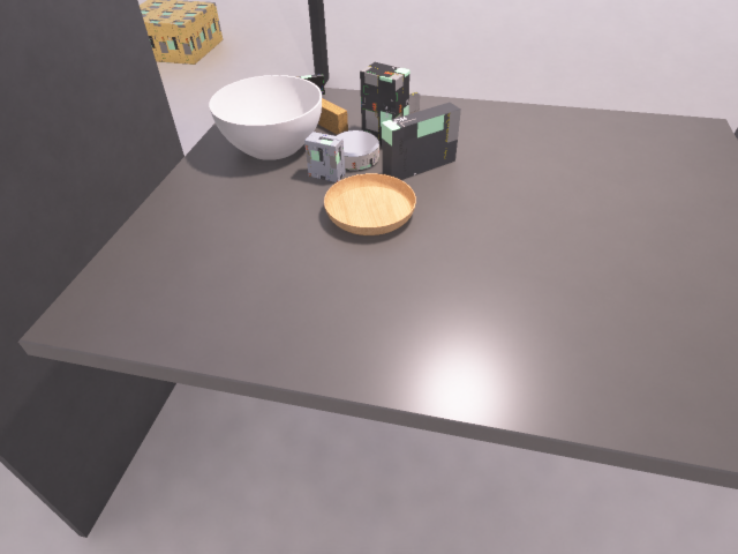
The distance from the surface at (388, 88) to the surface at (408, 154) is 12.4 cm.
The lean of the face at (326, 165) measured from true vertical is 0 deg.
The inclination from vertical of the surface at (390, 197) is 90 deg.
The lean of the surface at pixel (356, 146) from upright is 90 deg.
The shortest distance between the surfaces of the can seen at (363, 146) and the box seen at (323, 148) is 0.8 cm.
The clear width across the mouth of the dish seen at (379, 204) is 13.8 cm.
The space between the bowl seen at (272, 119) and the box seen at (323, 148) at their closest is 2.1 cm.
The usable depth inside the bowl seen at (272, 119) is 9.0 cm.
